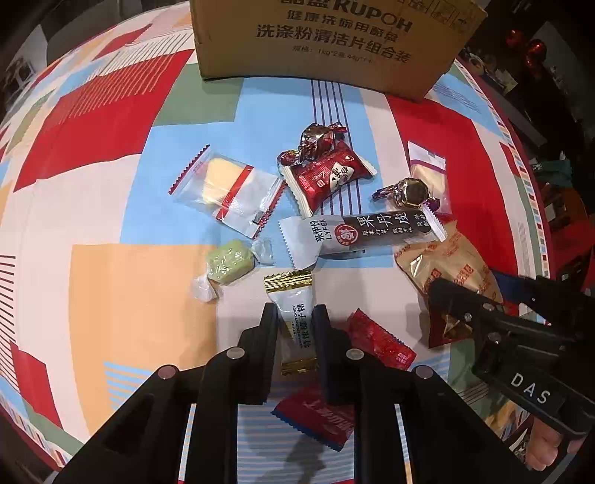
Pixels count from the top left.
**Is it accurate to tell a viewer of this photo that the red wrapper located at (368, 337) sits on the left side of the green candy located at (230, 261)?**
no

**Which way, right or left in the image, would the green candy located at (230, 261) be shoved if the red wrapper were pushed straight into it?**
left

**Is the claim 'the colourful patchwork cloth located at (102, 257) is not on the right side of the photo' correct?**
yes

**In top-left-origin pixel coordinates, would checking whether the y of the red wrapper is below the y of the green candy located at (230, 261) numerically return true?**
no

